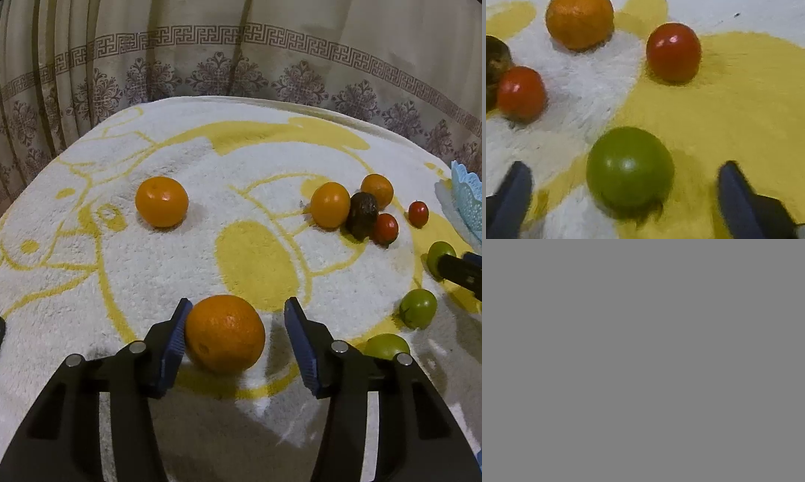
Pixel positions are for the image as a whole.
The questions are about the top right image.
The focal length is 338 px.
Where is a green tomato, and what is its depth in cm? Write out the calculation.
Location: (630, 178)
Edge pixels: (586, 168), (674, 179)
Apparent span = √((674 - 586)² + (179 - 168)²) = 89 px
Real span ≈ 3.4 cm
Depth = focal length · real span / apparent span = 338 · 3.4 / 89 = 12.9 cm
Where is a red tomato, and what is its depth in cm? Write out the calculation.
Location: (673, 53)
Edge pixels: (673, 22), (673, 85)
Apparent span = 85 - 22 = 63 px
Real span ≈ 3.2 cm
Depth = focal length · real span / apparent span = 338 · 3.2 / 63 = 17.2 cm
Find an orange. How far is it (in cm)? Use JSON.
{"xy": [579, 17], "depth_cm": 18.4}
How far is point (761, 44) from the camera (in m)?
0.181
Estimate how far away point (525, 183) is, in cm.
11.1
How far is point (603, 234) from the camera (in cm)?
13.1
